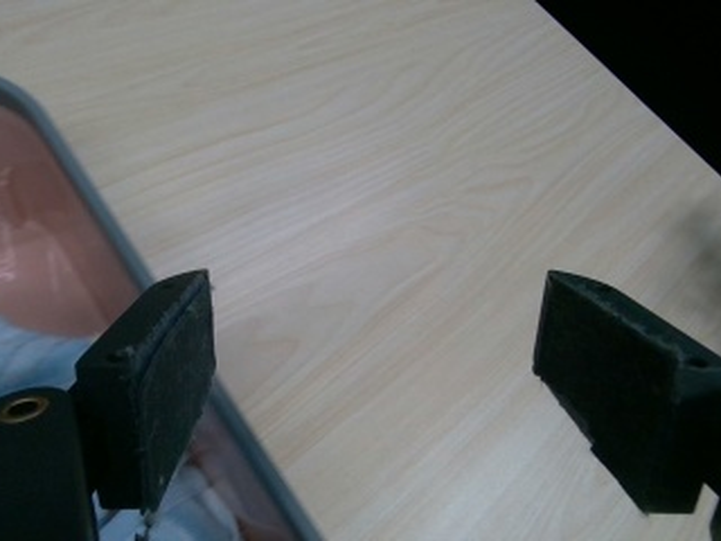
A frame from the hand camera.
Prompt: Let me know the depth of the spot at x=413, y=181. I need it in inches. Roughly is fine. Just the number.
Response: 14

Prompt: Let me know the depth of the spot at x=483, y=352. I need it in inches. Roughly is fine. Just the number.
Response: 12

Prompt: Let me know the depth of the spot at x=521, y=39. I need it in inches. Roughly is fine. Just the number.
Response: 20

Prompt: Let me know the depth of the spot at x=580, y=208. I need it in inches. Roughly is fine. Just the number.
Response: 16

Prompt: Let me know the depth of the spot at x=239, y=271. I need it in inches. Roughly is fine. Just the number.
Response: 11

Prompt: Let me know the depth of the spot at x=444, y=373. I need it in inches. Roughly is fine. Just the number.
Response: 11

